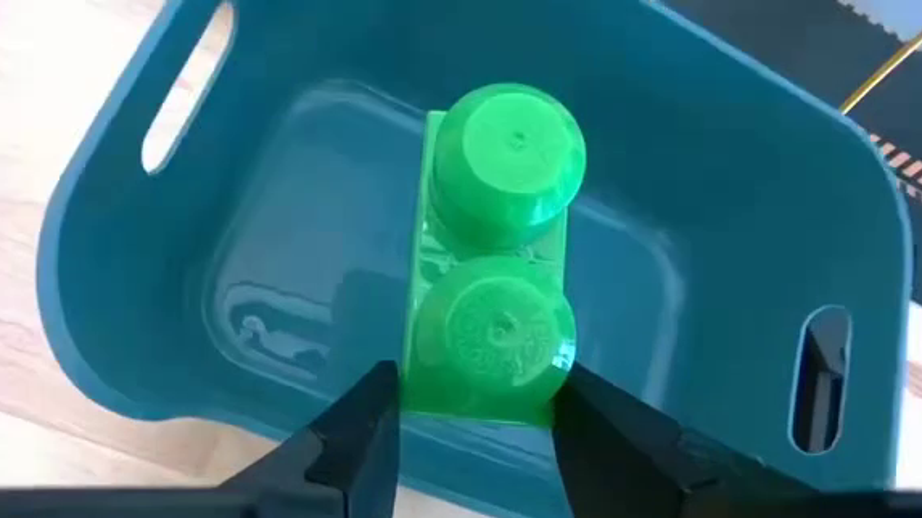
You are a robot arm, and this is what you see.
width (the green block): 0.030 metres
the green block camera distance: 0.088 metres
